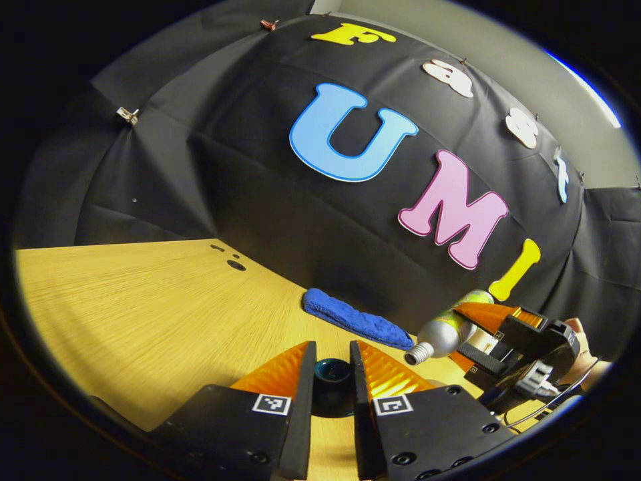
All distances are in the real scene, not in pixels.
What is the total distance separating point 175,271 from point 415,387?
1.291 feet

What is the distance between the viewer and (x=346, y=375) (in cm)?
10.3

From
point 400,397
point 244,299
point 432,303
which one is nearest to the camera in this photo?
point 400,397

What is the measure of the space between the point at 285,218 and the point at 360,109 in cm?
44.3

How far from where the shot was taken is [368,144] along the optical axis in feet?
1.832

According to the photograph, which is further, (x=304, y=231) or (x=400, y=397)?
(x=304, y=231)

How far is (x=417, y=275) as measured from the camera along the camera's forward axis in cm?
64.0

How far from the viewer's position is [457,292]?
2.138 feet

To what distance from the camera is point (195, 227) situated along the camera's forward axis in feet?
2.003

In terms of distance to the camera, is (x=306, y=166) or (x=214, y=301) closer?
(x=214, y=301)

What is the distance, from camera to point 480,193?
59.2cm

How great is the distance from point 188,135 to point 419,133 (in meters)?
0.726

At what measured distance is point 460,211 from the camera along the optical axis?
59.6cm

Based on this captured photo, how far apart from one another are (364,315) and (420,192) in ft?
1.491

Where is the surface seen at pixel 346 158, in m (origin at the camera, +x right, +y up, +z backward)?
(0.070, 0.261, -0.565)

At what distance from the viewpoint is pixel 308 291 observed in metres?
0.603

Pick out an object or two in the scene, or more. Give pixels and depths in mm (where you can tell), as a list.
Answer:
- desk [134, 314]
- dark teacup lid [333, 375]: 104 mm

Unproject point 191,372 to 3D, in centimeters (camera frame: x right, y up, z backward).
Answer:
(-12.5, -13.6, -13.6)
